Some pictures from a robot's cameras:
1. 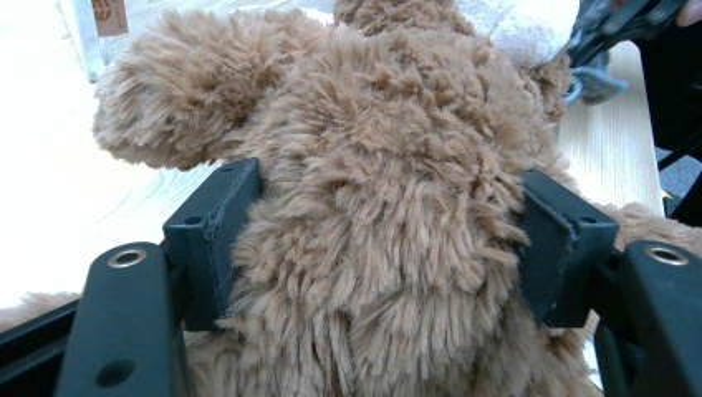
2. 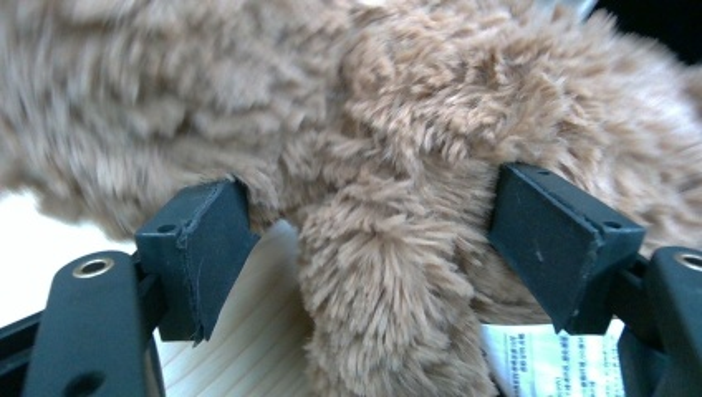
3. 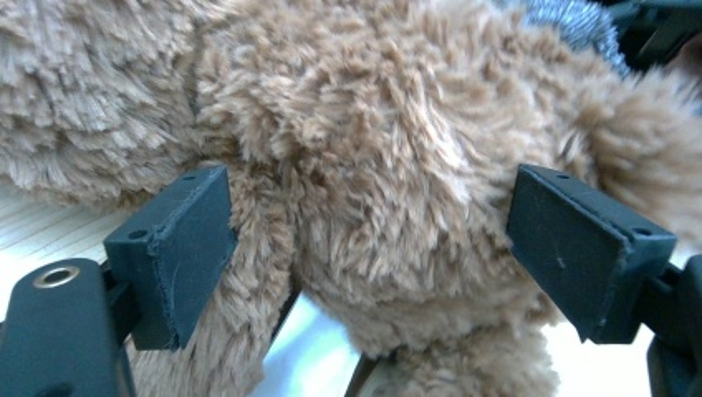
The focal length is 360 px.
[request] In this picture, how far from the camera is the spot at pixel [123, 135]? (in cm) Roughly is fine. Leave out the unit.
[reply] 11
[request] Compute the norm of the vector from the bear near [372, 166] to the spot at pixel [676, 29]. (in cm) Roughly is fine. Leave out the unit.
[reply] 24
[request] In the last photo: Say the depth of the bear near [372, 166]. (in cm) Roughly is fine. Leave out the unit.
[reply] 10
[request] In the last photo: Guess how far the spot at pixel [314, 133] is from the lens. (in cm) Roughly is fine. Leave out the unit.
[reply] 10
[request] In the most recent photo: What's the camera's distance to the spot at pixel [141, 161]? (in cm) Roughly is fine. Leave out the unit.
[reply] 11
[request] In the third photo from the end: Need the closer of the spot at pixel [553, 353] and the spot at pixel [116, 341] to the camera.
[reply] spot at pixel [116, 341]
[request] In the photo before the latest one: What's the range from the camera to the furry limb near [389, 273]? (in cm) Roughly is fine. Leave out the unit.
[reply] 9
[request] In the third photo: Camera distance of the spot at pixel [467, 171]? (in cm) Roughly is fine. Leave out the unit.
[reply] 10
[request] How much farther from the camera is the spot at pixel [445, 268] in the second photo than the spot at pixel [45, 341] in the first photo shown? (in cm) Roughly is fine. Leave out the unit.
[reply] 3
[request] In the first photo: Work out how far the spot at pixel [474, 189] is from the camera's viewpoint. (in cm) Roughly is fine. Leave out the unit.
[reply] 9
